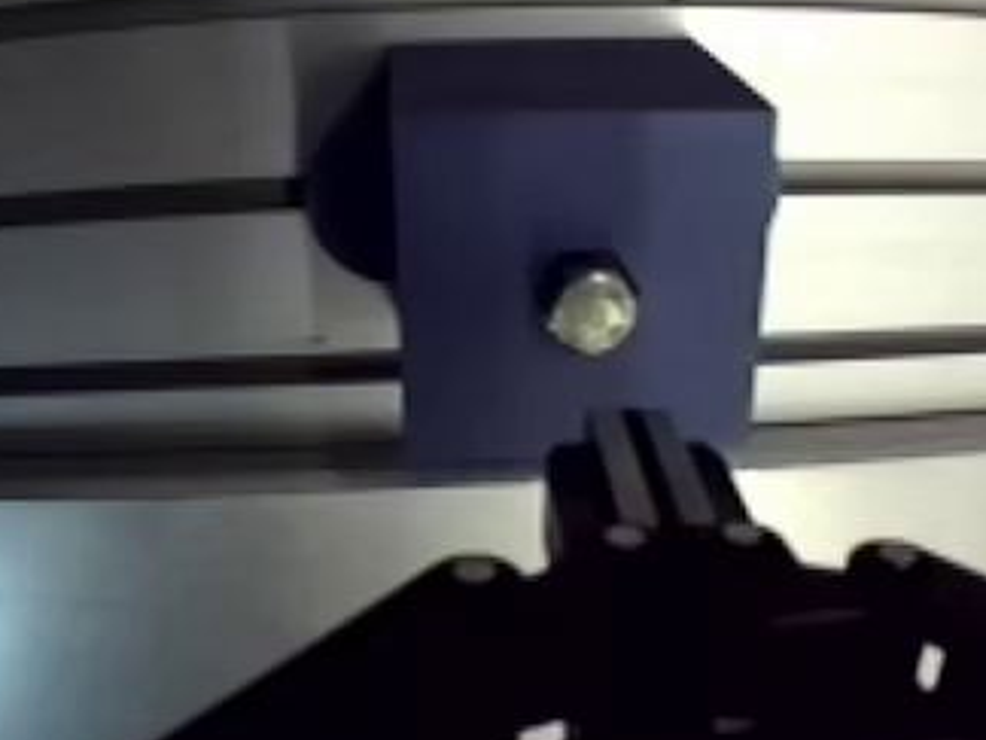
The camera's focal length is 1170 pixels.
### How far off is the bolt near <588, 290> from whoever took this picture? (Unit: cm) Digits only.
22.1

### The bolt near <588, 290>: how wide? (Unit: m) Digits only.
0.018

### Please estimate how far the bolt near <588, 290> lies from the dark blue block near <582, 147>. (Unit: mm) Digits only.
27

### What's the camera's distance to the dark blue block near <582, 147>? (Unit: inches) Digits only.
8.6

